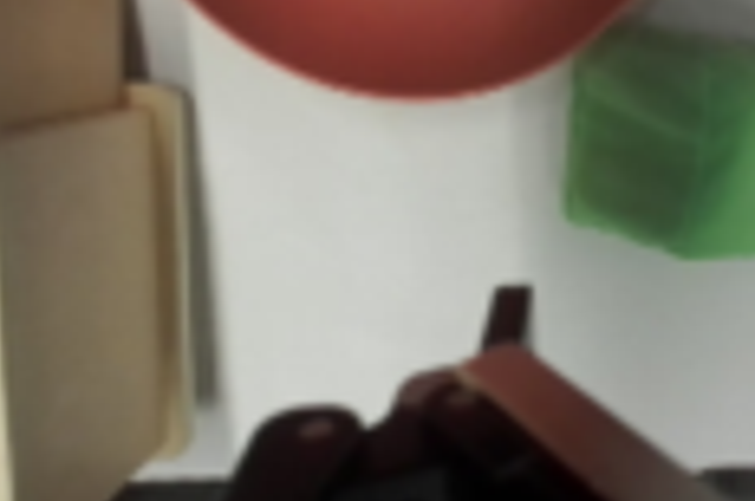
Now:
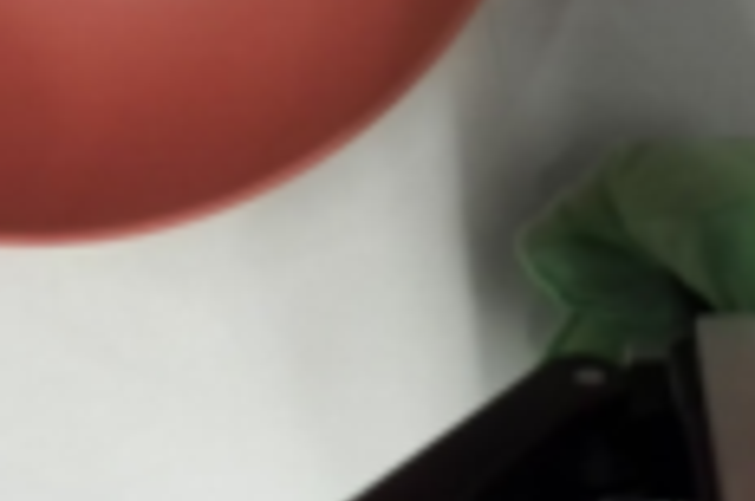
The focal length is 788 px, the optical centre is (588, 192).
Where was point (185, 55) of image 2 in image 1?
[446, 5]
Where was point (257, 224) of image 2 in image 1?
[459, 109]
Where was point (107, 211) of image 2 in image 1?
[434, 84]
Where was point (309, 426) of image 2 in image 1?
[473, 237]
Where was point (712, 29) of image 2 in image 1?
[743, 12]
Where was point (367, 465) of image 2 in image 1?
[505, 265]
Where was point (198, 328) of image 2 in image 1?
[415, 170]
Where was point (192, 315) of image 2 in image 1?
[413, 161]
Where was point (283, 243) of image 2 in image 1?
[473, 122]
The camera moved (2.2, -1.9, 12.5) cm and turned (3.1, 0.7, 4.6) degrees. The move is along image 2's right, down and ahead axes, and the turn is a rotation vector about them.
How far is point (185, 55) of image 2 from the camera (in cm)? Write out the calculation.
Same point in image 1: (446, 5)
Lens distortion: small
Corrected for the turn = (446, 5) rotated by (-3.1, -0.7, -4.6) degrees = (425, 61)
Disparity in x = 425 − 185 = 240 px
Pixels from centre = 425 − 588 = -163 px
Depth = (focal length × move right − pixels from centre × move ahead) / disparity = (788 × 2.2 − (-163) × 12.5) / 240 = (1733.6 − (-2037.5)) / 240 = 3771.1 / 240 = 15.7 cm
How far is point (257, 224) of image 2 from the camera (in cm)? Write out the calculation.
Same point in image 1: (459, 109)
Lens distortion: small
Corrected for the turn = (459, 109) rotated by (-3.1, -0.7, -4.6) degrees = (445, 163)
Disparity in x = 445 − 257 = 188 px
Pixels from centre = 445 − 588 = -143 px
Depth = (focal length × move right − pixels from centre × move ahead) / disparity = (788 × 2.2 − (-143) × 12.5) / 188 = (1733.6 − (-1787.5)) / 188 = 3521.1 / 188 = 18.7 cm
